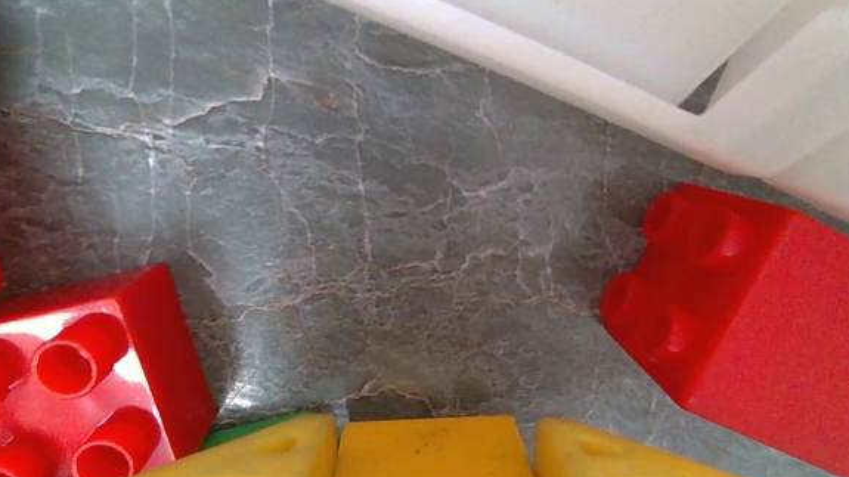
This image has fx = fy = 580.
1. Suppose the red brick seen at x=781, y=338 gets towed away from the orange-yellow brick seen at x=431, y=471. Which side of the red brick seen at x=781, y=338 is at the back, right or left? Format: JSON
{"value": "left"}
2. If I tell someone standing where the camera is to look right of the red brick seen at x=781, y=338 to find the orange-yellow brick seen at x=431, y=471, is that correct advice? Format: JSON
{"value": "no"}
